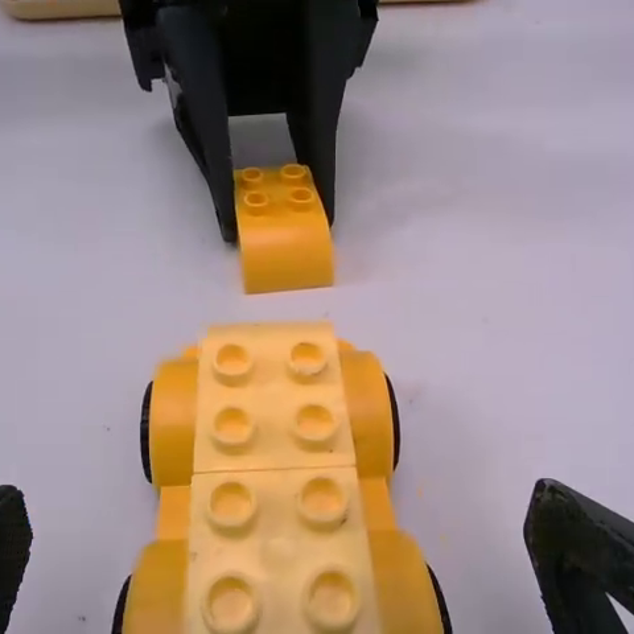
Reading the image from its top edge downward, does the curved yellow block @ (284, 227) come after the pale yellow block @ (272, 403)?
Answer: No
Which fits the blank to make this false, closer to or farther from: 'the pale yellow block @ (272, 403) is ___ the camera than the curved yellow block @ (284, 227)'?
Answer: Farther from
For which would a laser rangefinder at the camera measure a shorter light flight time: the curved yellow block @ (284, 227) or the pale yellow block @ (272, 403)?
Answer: The pale yellow block
